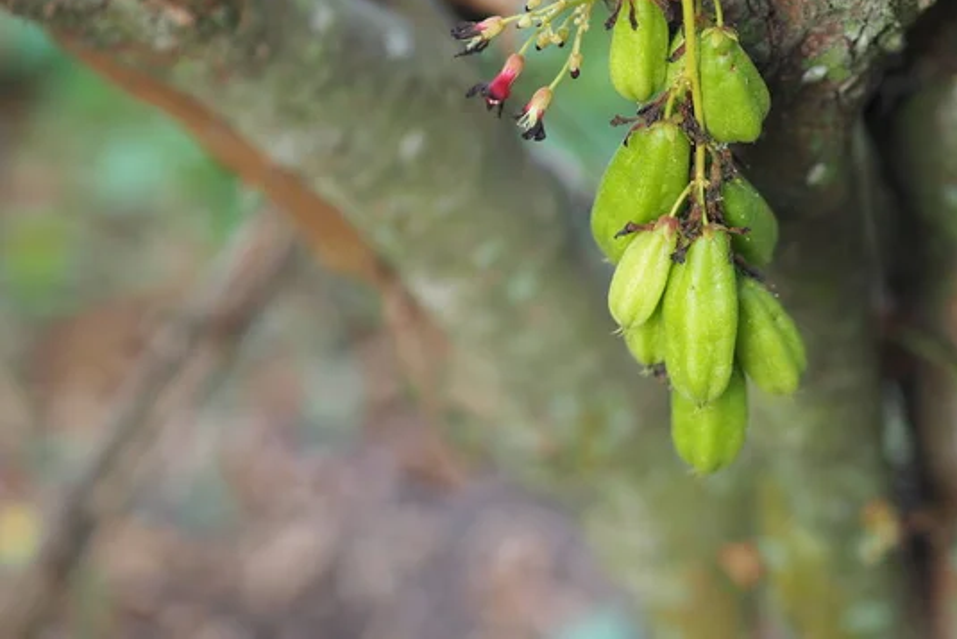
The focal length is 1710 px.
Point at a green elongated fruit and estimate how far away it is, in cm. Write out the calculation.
Position in the image: (702, 319)
Edges: (696, 403), (709, 226)
Size in the image = sqrt((709 - 696)^2 + (403 - 226)^2) = 177 px
Physical size: about 4.6 cm
Distance = focal length * physical size / size in the image = 1710 * 4.6 / 177 = 44.4 cm
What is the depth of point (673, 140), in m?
0.43
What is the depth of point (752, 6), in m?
0.47
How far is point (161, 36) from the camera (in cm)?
55.7
